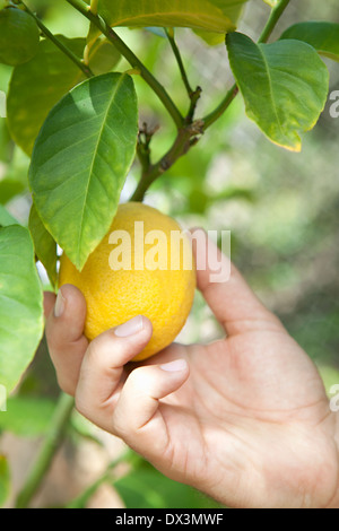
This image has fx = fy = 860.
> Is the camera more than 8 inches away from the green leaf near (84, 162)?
Yes
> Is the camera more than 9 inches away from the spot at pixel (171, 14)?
Yes
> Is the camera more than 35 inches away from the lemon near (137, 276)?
No
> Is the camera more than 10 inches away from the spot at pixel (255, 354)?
Yes
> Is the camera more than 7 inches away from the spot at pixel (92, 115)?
Yes
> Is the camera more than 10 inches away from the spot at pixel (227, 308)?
Yes
